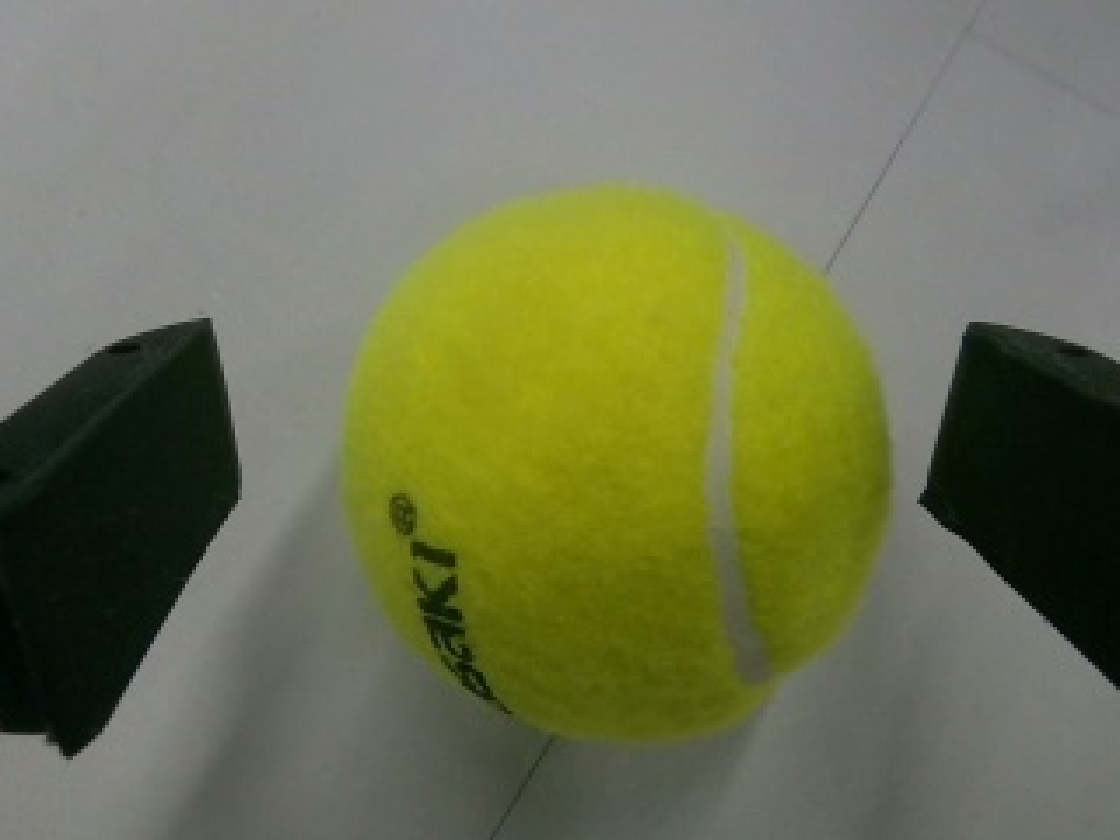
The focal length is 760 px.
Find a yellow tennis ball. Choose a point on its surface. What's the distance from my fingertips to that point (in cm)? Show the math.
Where the fingertips would meet: pixel (569, 387), depth ≈ 10.8 cm
Yellow tennis ball: pixel (617, 467), depth ≈ 6.4 cm
Ahead = object depth − fingertip depth = 6.4 − 10.8 = -4.4 cm
Right of the fingertips ≈ 0.2 cm
Down from the fingertips ≈ 0.9 cm
Total distance = √(ahead² + right² + down²) = √((-4.4)² + 0.2² + 0.9²) = 4.5 cm
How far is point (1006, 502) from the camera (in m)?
0.082
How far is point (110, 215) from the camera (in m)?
0.134
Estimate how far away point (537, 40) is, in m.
0.152
